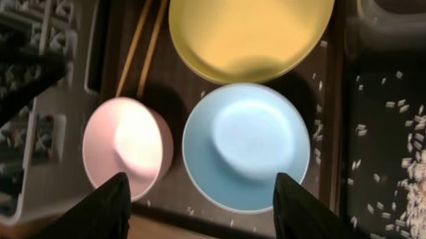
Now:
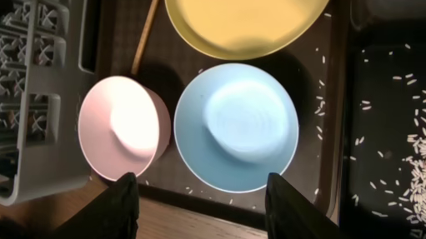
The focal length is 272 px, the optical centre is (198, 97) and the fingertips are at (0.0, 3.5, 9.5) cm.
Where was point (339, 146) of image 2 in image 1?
[337, 168]
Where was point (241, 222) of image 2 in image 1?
out of view
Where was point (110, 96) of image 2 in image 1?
[114, 116]
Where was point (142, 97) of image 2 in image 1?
[146, 118]
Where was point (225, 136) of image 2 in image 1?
[232, 154]
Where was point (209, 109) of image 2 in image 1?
[217, 128]
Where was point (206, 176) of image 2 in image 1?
[211, 193]
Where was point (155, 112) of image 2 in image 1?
[158, 132]
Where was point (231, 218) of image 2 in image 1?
out of view
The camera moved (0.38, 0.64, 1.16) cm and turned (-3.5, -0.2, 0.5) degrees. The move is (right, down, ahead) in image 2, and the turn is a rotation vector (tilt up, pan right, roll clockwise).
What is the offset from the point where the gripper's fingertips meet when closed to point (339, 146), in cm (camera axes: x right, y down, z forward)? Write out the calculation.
In image 1: (337, 168)
Lens distortion: small
Corrected for the turn = (337, 168) rotated by (3.5, 0.2, -0.5) degrees = (337, 149)
Parallax in y = 149 - 146 = 3 px, too small to triangulate
Estimated depth ≈ 24.7 cm
Right of the camera ≈ 13.0 cm
Down from the camera ≈ 4.5 cm
From the fingertips = (right, down, depth) - fingertips = (13.0, 4.5, 24.7) - (0.0, 3.5, 9.5) = (13.0, 1.0, 15.2) cm
Between the fingers? no
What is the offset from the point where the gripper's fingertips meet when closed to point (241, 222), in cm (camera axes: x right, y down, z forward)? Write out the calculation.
In image 1: out of view, so can't triangulate
Estimated depth ≈ 28.5 cm
Right of the camera ≈ 4.5 cm
Down from the camera ≈ 13.3 cm
From the fingertips = (right, down, depth) - fingertips = (4.5, 13.3, 28.5) - (0.0, 3.5, 9.5) = (4.5, 9.8, 19.0) cm
Between the fingers? no
